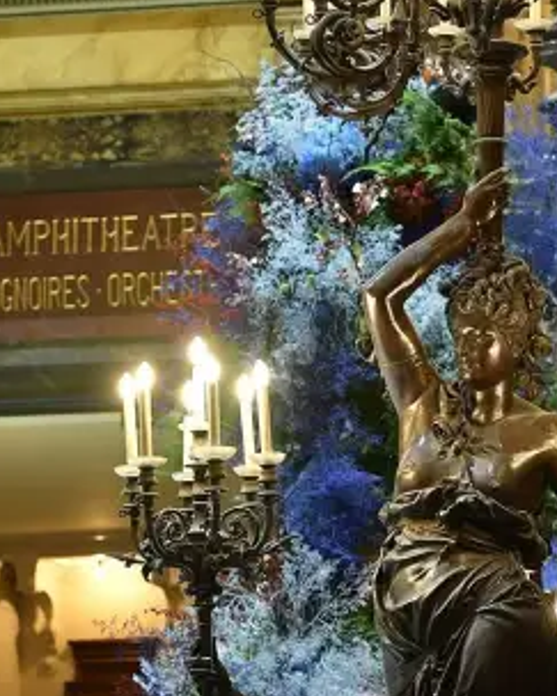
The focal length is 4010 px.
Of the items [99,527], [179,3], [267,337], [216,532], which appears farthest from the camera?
[99,527]

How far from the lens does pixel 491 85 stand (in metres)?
10.6

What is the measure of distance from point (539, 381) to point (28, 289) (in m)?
7.14

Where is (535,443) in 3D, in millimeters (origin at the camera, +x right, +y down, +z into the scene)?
(675, 250, 10538)

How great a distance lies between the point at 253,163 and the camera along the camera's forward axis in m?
14.7

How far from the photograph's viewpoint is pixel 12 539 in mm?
26071

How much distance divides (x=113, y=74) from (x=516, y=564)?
8643 mm

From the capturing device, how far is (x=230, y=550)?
32.6 ft

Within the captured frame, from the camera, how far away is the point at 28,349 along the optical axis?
1923 cm

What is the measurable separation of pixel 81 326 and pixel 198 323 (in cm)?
449

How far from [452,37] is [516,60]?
870mm

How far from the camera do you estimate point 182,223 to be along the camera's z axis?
19052 mm

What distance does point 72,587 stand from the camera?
2645cm

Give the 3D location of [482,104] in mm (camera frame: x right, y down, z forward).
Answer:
(538, -643, 10593)

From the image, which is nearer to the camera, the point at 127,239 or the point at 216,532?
the point at 216,532

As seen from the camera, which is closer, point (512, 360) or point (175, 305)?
point (512, 360)

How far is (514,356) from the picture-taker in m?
10.6

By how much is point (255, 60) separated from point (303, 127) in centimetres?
402

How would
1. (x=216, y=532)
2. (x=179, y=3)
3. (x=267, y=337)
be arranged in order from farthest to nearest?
(x=179, y=3)
(x=267, y=337)
(x=216, y=532)

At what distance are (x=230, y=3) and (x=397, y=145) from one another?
435 centimetres

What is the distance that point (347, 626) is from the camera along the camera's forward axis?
13.2 metres

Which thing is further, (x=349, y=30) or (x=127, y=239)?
(x=127, y=239)

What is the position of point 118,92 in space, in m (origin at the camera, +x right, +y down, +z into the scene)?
(-0.76, -1.20, 18.95)
